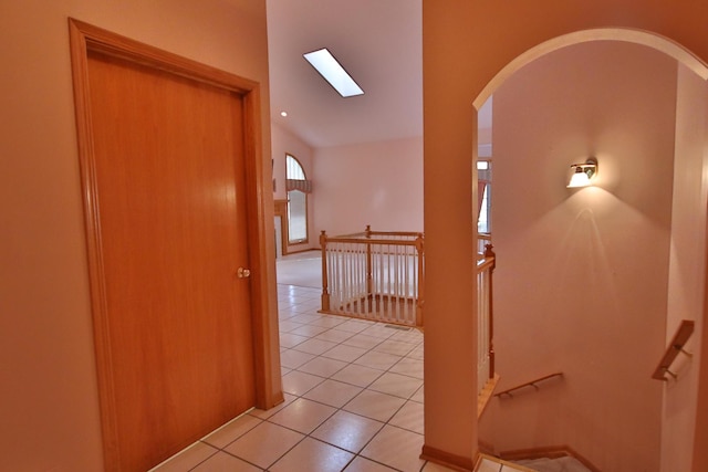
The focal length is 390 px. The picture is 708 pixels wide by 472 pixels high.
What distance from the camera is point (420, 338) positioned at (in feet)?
12.7

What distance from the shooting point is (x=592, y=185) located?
10.7 ft

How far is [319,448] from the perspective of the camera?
2.14m

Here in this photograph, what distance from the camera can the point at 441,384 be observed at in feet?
6.58

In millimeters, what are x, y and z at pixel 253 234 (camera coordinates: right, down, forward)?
(-633, -7, 2434)

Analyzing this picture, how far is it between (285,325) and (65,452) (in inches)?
112

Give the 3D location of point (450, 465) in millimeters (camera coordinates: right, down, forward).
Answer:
(500, 1188, 1988)

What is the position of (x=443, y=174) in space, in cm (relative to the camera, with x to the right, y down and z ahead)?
(44, -31, 190)

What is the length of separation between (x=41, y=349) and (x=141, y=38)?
1402mm

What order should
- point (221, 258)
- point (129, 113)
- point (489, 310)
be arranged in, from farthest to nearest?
point (489, 310) > point (221, 258) > point (129, 113)

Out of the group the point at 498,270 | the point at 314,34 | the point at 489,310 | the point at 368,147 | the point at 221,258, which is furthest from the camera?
the point at 368,147

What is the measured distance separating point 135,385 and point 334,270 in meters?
3.05

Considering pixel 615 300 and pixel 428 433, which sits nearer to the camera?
pixel 428 433

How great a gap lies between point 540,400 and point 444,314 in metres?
2.54

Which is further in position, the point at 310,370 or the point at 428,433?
the point at 310,370

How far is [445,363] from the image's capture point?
1.99 metres

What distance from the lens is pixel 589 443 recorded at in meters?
3.40

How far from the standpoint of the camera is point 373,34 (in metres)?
6.09

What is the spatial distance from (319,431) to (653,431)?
8.69ft

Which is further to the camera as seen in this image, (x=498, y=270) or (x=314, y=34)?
(x=314, y=34)

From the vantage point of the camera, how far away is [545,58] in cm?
355

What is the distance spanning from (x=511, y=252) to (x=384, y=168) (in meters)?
6.90

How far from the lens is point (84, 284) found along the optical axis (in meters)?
1.60
